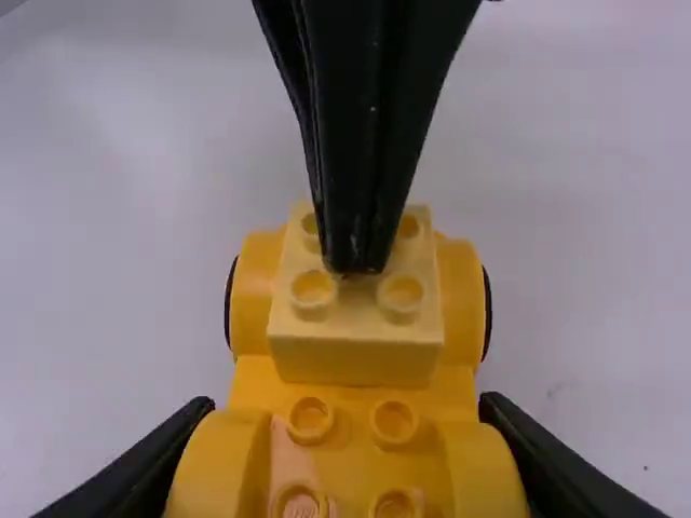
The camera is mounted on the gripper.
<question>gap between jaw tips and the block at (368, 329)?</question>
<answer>approx 3.1cm</answer>
